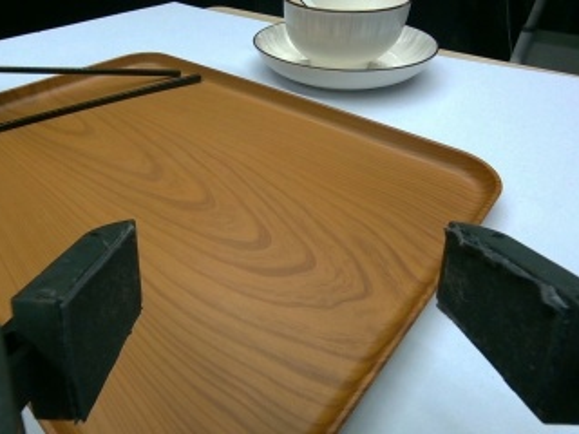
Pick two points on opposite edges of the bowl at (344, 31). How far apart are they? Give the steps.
True size ≈ 9.9 cm
Edge pixels: (288, 34), (400, 34)
Size in pixels = 400 - 288 = 112 px
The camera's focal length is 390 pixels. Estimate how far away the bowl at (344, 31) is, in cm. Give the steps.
Depth = focal length · true size / size in pixels = 390 · 9.9 / 112 = 34.5 cm
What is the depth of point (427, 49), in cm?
36.9
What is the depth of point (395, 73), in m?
0.334
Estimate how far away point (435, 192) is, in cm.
24.2
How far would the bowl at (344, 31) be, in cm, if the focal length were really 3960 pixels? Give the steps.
Depth = focal length · true size / size in pixels = 3960 · 9.9 / 112 = 350.0 cm
